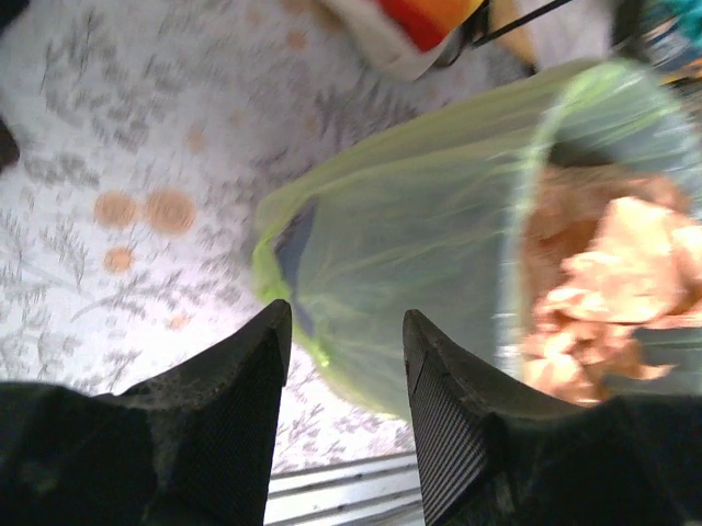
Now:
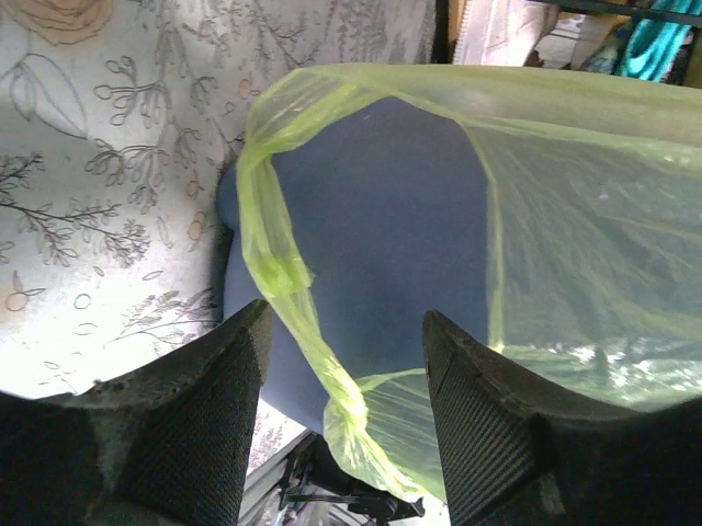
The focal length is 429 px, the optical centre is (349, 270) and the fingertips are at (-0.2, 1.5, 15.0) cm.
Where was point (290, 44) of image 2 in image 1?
[275, 167]
